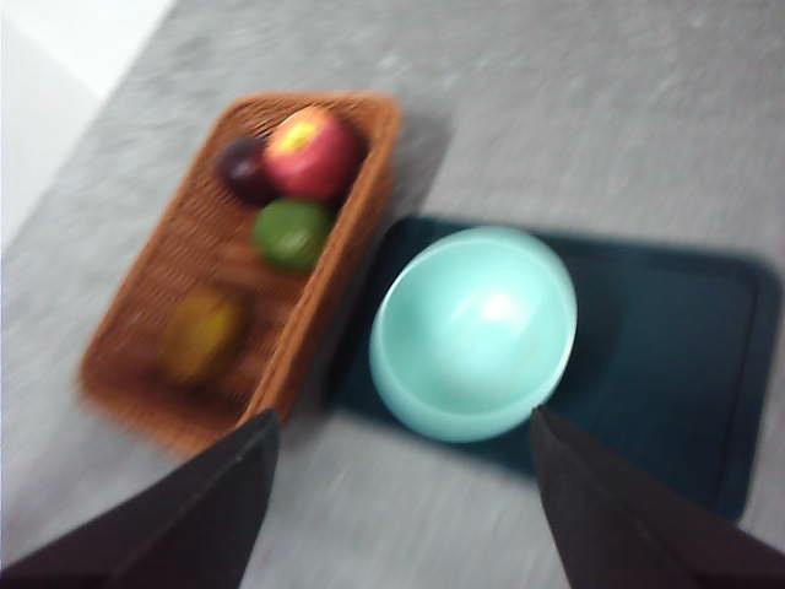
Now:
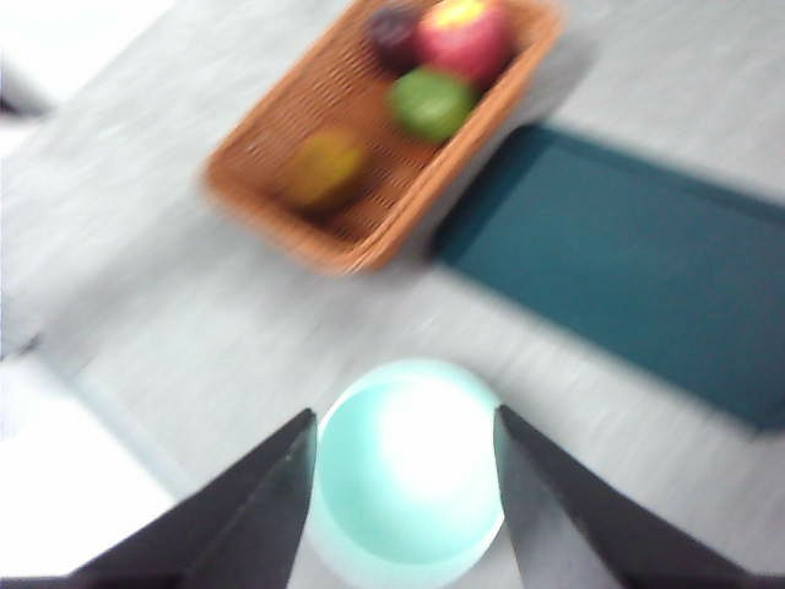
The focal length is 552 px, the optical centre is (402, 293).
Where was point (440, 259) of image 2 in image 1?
[339, 402]
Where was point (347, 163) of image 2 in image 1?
[216, 330]
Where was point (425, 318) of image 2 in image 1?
[335, 473]
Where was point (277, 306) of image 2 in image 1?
hidden
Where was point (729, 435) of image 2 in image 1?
hidden
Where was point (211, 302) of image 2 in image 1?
hidden
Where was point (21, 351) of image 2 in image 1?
out of view
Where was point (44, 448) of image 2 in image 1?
out of view
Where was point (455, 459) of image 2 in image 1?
out of view
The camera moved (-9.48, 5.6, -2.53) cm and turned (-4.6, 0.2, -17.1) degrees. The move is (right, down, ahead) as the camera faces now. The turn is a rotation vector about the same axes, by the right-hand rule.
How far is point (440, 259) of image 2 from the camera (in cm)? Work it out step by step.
In image 1: (339, 402)
Lens distortion: small
With the camera's turn undone = (339, 402) rotated by (4.6, -0.2, 17.1) degrees = (315, 334)
Disparity in x = 315 - 440 = -125 px
Pixels from centre = 315 - 402 = -87 px
Depth = (focal length * move right - pixels from centre * move ahead) / disparity = (552 * (-9.48) - (-87) * (-2.53)) / (-125) = (-5232.96 - 220.11) / (-125) = -5453.07 / (-125) = 43.6 cm
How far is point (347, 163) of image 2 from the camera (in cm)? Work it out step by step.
In image 1: (216, 330)
Lens distortion: small
With the camera's turn undone = (216, 330) rotated by (4.6, -0.2, 17.1) degrees = (217, 230)
Disparity in x = 217 - 347 = -130 px
Pixels from centre = 217 - 402 = -185 px
Depth = (focal length * move right - pixels from centre * move ahead) / disparity = (552 * (-9.48) - (-185) * (-2.53)) / (-130) = (-5232.96 - 468.05) / (-130) = -5701.01 / (-130) = 43.9 cm
